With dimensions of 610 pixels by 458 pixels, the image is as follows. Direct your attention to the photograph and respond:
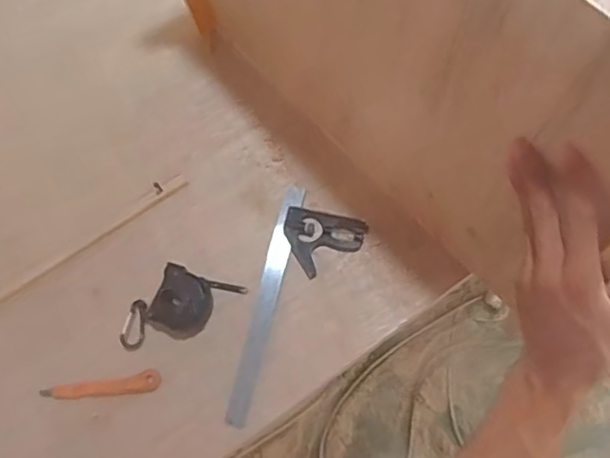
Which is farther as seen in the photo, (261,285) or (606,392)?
(606,392)

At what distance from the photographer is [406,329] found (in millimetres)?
1457

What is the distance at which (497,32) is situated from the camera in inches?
13.87

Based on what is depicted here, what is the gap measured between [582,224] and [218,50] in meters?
0.60

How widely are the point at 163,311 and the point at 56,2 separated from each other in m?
0.55

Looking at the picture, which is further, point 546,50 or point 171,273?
point 171,273

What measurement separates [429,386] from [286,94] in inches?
35.91

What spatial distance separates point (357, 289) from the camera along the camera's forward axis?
2.317 feet

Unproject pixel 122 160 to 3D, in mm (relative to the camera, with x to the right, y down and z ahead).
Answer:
(-254, -96, 795)

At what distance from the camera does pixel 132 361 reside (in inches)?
27.32

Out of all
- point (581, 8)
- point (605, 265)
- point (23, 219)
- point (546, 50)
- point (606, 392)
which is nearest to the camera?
point (581, 8)

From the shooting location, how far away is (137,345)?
2.293 ft

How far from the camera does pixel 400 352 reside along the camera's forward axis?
57.04 inches

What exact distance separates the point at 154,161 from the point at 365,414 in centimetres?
90.3

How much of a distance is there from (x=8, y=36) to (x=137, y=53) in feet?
0.73

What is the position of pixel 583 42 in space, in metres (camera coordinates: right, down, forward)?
(0.152, -0.102, 0.302)

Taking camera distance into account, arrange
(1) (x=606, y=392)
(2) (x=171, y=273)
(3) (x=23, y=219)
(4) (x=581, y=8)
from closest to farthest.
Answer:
1. (4) (x=581, y=8)
2. (2) (x=171, y=273)
3. (3) (x=23, y=219)
4. (1) (x=606, y=392)

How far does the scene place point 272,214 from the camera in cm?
74.9

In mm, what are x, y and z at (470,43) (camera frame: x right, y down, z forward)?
(113, -127, 382)

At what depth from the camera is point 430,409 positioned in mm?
1381

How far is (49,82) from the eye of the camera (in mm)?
852

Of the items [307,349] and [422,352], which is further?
[422,352]

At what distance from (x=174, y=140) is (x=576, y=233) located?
56.8 centimetres
